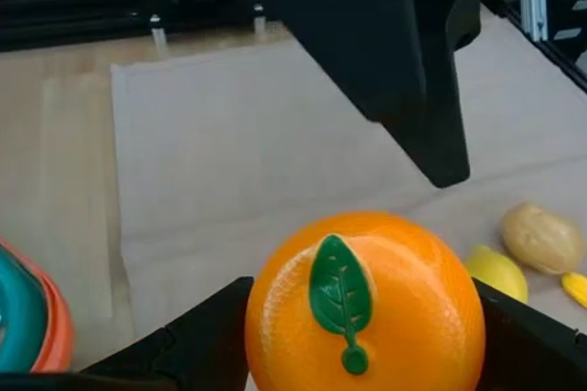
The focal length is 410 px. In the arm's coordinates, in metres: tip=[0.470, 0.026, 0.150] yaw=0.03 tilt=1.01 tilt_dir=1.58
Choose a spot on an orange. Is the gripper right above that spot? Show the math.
Orange: at (364, 327)
Spot straight below the gripper: (359, 296)
Offset right in the image ≈ -0.004 m
Offset up in the image ≈ -0.022 m
Image right, in the arm's axes = (cos(yaw), sin(yaw)) = (cos(0.03), sin(0.03)) = (1.000, 0.030)
Image up, in the arm's axes = (-sin(yaw), cos(yaw)) = (-0.030, 1.000)
Move = offset right · image right + offset up · image up = -0.004 · (1.000, 0.030) + (-0.022) · (-0.030, 1.000) = (-0.003, -0.022) m
Target = tip + move = (0.470, 0.026) + (-0.003, -0.022) = (0.467, 0.004) m
Length of the move = √((-0.003)² + (-0.022)²) = 0.022 m
Lined up (within 0.02 m)? 0.022 ≥ 0.02, so no
